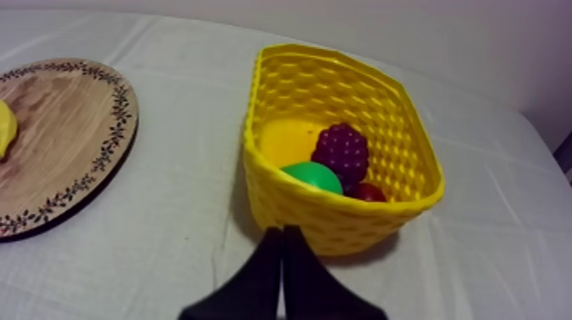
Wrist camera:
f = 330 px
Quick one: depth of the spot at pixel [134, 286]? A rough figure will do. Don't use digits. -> twenty-four centimetres
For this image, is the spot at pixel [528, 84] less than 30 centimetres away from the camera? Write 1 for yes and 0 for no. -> 0
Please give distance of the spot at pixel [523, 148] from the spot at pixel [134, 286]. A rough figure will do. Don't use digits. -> seventy-two centimetres
